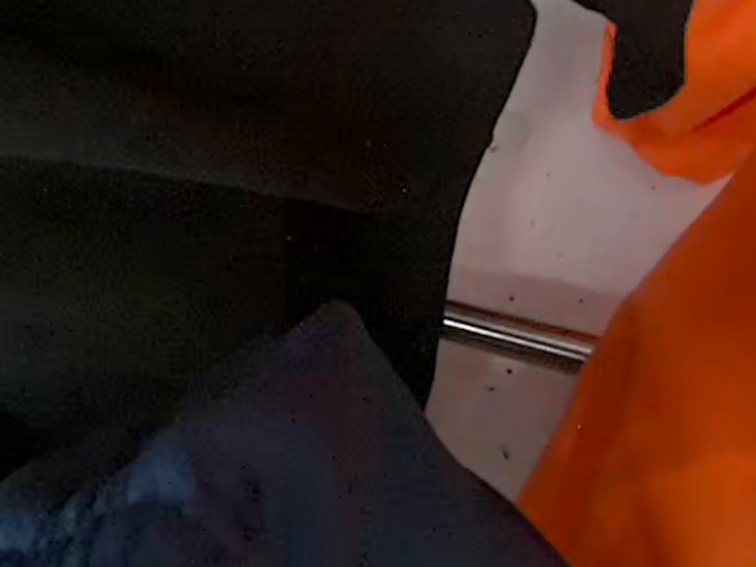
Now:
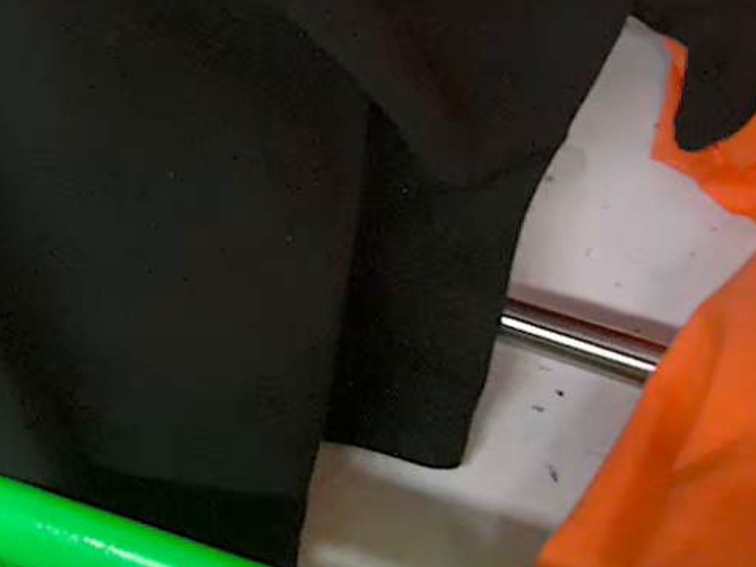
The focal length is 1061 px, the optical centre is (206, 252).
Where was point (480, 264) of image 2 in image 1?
[419, 270]
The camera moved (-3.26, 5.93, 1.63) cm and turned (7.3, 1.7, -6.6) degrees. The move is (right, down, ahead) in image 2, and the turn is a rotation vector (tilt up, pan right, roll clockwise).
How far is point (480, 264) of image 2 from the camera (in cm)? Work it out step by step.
Match in image 1: (419, 270)
Lens distortion: small
With the camera's turn undone = (419, 270) rotated by (-7.3, -1.7, 6.6) degrees = (377, 428)
Shift in y = 428 − 264 = 164 px
Pixels from centre = 428 − 252 = 176 px
Depth = (focal length × move down − pixels from centre × move ahead) / shift = (1061 × 5.93 − 176 × 1.63) / 164 = (6291.73 − 286.88) / 164 = 6004.85 / 164 = 36.6 cm
